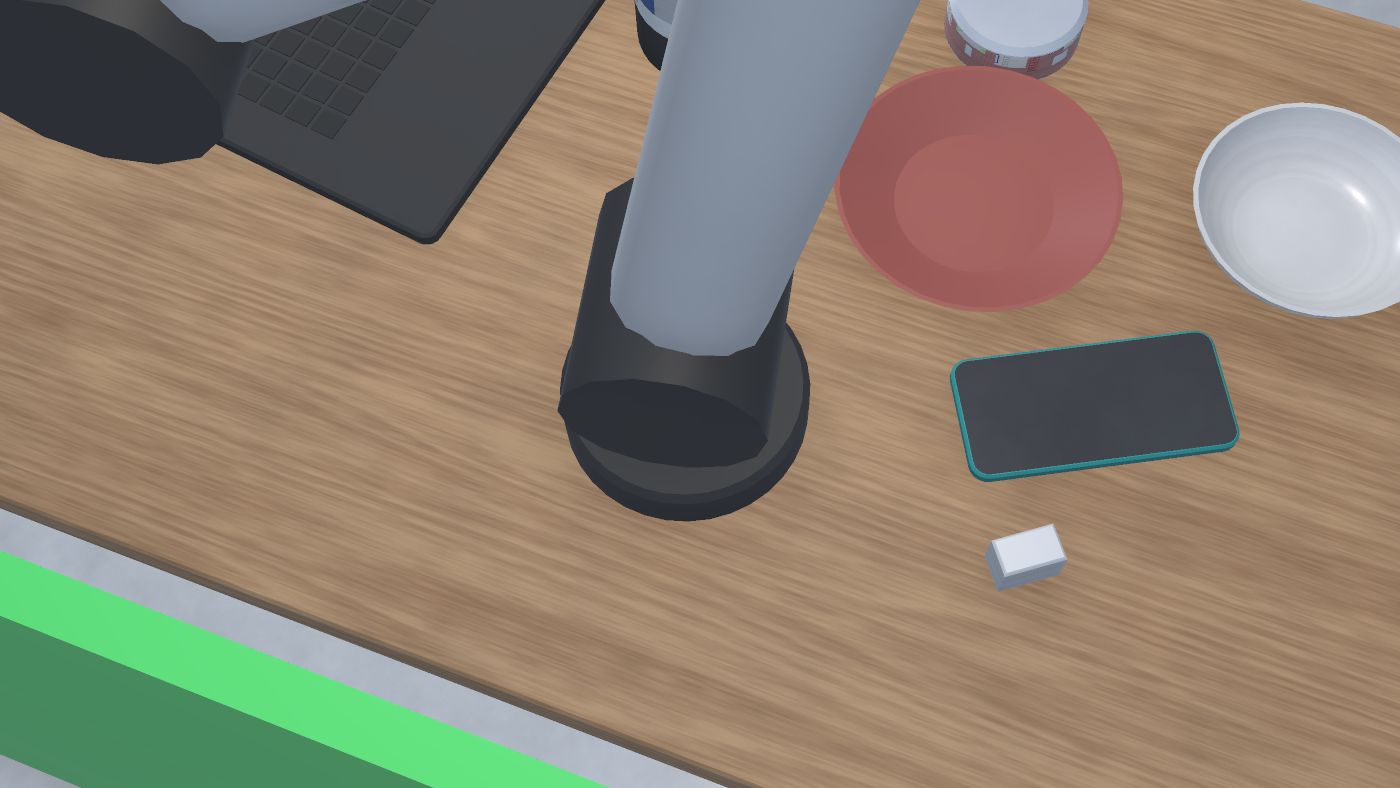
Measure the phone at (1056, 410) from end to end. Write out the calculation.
Actual size ≈ 15.2 cm
Opposite edges: (959, 423), (1226, 388)
Size in pixels = √((1226 − 959)² + (423 − 388)²) = 269 px
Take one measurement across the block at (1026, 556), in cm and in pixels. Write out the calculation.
Actual size ≈ 4.0 cm
Opposite edges: (989, 567), (1062, 547)
Size in pixels = √((1062 − 989)² + (567 − 547)²) = 76 px
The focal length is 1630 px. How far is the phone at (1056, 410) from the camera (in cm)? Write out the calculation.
Distance = focal length × actual size / size in pixels = 1630 × 15.2 / 269 = 92.1 cm
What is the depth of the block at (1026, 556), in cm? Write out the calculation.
Distance = focal length × actual size / size in pixels = 1630 × 4.0 / 76 = 85.8 cm
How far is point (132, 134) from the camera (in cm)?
64.5
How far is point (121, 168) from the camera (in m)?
1.002
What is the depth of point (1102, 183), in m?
0.961
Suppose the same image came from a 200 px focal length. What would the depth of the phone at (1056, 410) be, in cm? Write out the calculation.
Distance = focal length × actual size / size in pixels = 200 × 15.2 / 269 = 11.3 cm
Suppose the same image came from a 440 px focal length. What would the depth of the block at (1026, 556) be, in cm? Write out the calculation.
Distance = focal length × actual size / size in pixels = 440 × 4.0 / 76 = 23.2 cm
